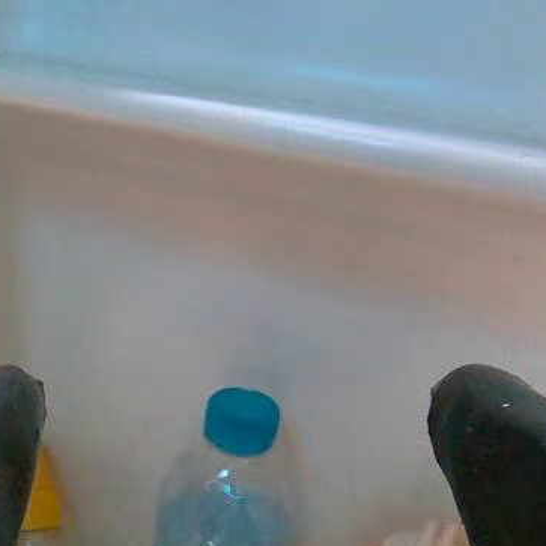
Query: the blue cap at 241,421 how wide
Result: 29 millimeters
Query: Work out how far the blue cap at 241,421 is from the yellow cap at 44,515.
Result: 138 millimeters
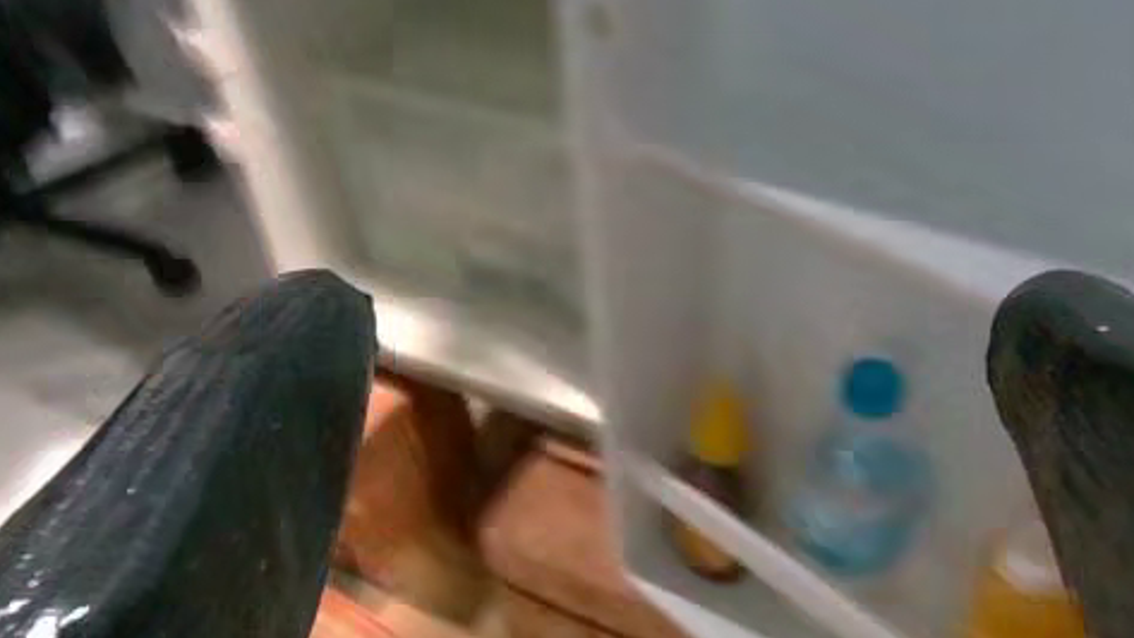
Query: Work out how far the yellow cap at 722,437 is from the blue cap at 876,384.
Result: 121 millimeters
